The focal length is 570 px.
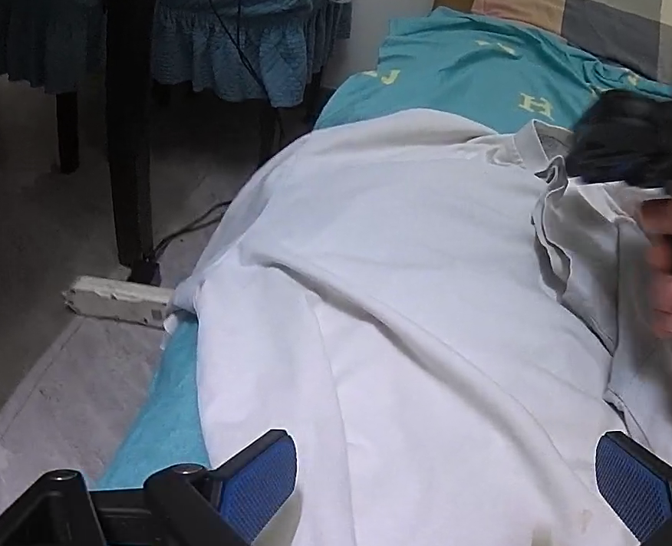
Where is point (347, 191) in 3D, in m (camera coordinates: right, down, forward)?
(0.008, -0.057, 0.396)

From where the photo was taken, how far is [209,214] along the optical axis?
1108mm

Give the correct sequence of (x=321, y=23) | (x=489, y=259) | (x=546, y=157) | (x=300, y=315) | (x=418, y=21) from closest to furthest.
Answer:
(x=300, y=315)
(x=489, y=259)
(x=546, y=157)
(x=418, y=21)
(x=321, y=23)

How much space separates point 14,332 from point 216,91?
55.2 cm

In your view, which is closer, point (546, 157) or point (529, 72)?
point (546, 157)

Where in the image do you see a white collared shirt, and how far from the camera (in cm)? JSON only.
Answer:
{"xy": [404, 268], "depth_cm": 32.6}

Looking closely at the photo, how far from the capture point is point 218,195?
3.792 ft

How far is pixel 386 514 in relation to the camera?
21.7 cm

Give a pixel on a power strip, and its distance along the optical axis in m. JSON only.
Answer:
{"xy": [116, 298], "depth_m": 0.841}

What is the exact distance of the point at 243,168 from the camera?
48.78 inches

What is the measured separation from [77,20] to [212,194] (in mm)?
459

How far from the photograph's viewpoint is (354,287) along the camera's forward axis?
0.995ft

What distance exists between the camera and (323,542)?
0.647 feet

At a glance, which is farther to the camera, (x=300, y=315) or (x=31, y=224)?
(x=31, y=224)

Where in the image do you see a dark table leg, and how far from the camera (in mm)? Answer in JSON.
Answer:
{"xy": [132, 76], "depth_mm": 781}

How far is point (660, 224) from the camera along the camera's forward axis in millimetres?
235

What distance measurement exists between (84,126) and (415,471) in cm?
133.5

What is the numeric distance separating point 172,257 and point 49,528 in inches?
37.41

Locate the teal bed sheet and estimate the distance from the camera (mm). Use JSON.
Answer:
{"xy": [481, 83], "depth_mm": 618}

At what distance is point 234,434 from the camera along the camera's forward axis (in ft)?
0.745

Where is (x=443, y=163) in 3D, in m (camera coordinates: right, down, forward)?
(0.083, -0.087, 0.440)
